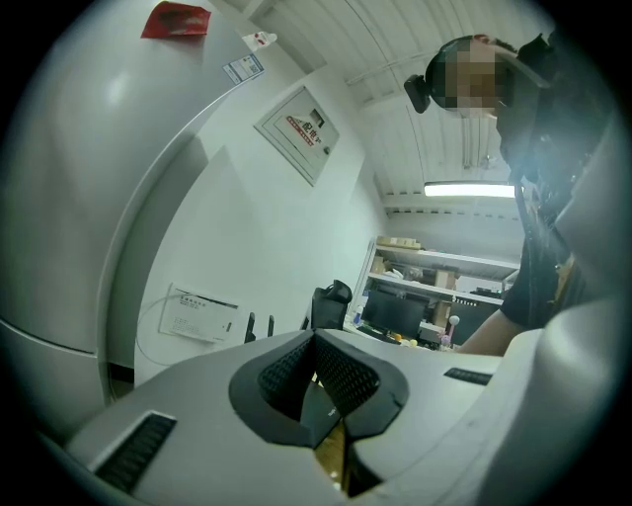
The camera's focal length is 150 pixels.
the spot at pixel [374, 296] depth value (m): 1.55
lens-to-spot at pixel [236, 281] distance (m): 0.63
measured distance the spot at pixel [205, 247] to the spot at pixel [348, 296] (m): 1.12
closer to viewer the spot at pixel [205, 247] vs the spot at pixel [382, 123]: spot at pixel [205, 247]
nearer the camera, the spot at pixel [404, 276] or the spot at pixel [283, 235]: spot at pixel [283, 235]
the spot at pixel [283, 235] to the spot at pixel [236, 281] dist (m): 0.33
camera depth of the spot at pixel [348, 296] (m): 1.27
